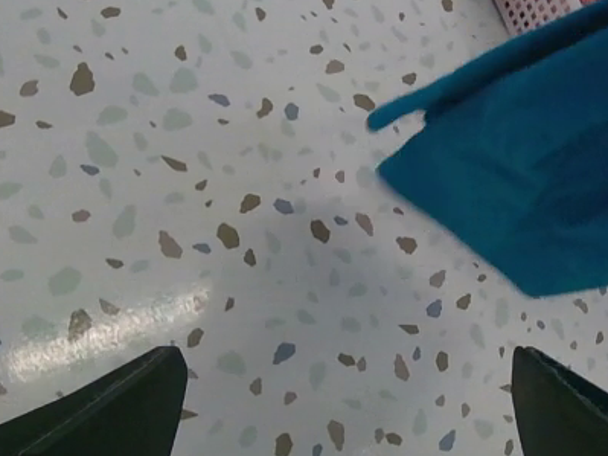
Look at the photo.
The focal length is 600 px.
From where the picture was taken, the spot at pixel <198, 372> is about 38.0 cm away.
When the spot at pixel <22, 433> and the spot at pixel <23, 353> are compared by distance to the camera, the closer is the spot at pixel <22, 433>.
The photo places the spot at pixel <185, 273> at a depth of 39.9 cm.
From the viewpoint of this photo, the spot at pixel <41, 157> is 38.8 cm away.
In camera coordinates, the spot at pixel <224, 394> has a depth of 38.3 cm.
The spot at pixel <427, 415> appears at a camera distance of 43.5 cm.
